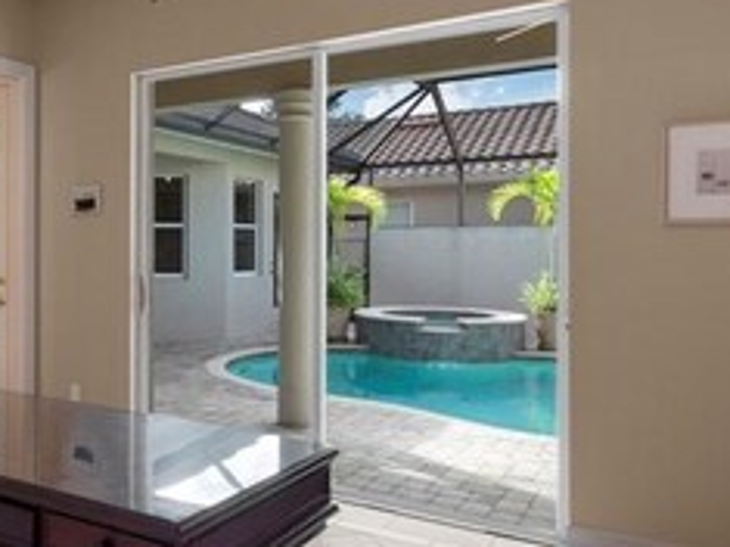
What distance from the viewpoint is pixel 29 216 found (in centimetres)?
456

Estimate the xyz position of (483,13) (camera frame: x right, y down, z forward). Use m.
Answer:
(0.44, -1.10, 3.51)

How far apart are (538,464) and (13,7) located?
4104mm

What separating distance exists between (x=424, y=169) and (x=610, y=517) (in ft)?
22.6

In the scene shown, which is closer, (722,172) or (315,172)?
(722,172)

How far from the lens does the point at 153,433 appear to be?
1.84 metres

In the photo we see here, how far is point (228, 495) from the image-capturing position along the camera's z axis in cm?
146

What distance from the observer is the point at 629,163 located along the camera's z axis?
10.9ft

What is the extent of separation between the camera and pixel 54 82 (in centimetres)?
452

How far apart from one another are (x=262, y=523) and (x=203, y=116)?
12.3 feet

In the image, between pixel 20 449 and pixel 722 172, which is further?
pixel 722 172

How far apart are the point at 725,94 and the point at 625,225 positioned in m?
0.55

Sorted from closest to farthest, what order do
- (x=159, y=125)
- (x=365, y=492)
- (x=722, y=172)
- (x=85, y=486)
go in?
(x=85, y=486) < (x=722, y=172) < (x=365, y=492) < (x=159, y=125)

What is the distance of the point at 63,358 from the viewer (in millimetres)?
4542

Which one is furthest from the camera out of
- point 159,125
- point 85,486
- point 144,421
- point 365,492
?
point 159,125

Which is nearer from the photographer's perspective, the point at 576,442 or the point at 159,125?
the point at 576,442

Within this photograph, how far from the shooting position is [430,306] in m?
9.38

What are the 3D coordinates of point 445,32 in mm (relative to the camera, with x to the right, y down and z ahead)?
(310, -1090, 3702)

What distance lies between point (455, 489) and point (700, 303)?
61.6 inches

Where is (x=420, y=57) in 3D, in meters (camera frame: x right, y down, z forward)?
(0.24, -1.17, 4.41)

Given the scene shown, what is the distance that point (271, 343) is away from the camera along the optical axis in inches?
343

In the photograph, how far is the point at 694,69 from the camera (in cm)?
322

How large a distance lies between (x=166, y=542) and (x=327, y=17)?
9.90ft
